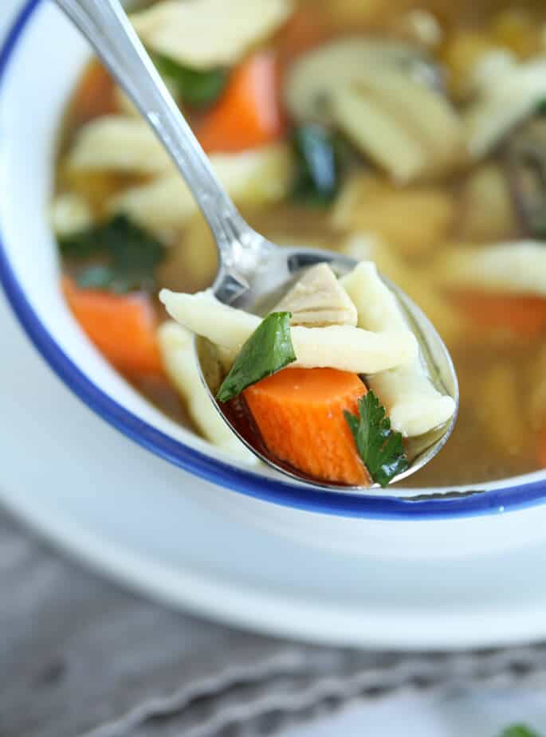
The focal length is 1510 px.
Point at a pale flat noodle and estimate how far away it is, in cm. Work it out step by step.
Location: (303, 339)
Opposite edges: (162, 301), (410, 358)
Span in pixels = sqrt((410 - 162)^2 + (358 - 301)^2) = 254 px
Physical span: about 4.8 cm
Distance from the camera = focal length * physical span / span in pixels = 1510 * 4.8 / 254 = 28.5 cm
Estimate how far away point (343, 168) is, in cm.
36.2
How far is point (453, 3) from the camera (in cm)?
38.8
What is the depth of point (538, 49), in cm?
37.6
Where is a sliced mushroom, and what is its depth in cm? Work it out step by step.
Location: (379, 103)
Opposite edges: (301, 59), (462, 151)
Span in pixels = sqrt((462 - 301)^2 + (151 - 59)^2) = 185 px
Physical span: about 4.5 cm
Distance from the camera = focal length * physical span / span in pixels = 1510 * 4.5 / 185 = 36.7 cm
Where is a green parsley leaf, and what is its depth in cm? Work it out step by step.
Location: (117, 254)
Opposite edges: (59, 245), (159, 262)
Span in pixels = sqrt((159 - 59)^2 + (262 - 245)^2) = 101 px
Physical span: about 2.4 cm
Distance from the camera = focal length * physical span / span in pixels = 1510 * 2.4 / 101 = 35.9 cm
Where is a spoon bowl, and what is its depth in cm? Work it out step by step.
Location: (269, 294)
Opposite edges: (217, 277), (449, 435)
Span in pixels = sqrt((449 - 217)^2 + (435 - 277)^2) = 281 px
Physical span: about 5.8 cm
Distance from the camera = focal length * physical span / span in pixels = 1510 * 5.8 / 281 = 31.2 cm
